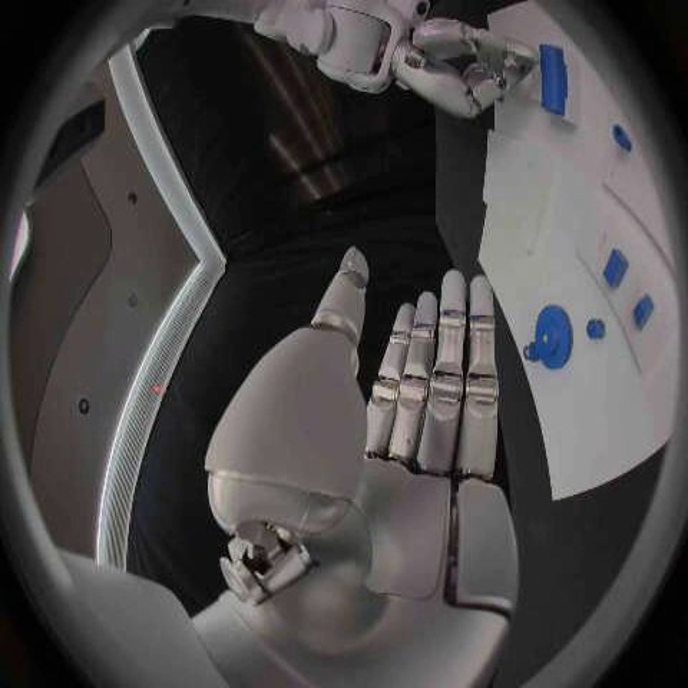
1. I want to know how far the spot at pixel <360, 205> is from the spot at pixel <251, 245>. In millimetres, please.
Roughly 1002 mm.
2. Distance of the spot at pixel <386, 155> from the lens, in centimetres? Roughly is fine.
Roughly 85 cm.
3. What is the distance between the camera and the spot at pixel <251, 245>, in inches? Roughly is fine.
Roughly 59 in.
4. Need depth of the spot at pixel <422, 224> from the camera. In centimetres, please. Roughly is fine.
Roughly 100 cm.
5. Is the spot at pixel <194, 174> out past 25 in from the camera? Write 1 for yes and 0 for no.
1
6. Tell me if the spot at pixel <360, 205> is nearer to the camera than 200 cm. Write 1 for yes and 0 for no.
1
